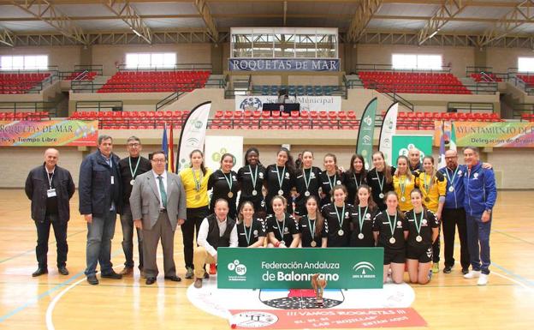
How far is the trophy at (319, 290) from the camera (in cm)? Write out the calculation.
Opposite edges: (318, 274), (318, 305)
Actual size ≈ 34.8 cm
Size in pixels = 305 - 274 = 31 px
Focal length ≈ 450 px
Depth = focal length × actual size / size in pixels = 450 × 34.8 / 31 = 505.2 cm
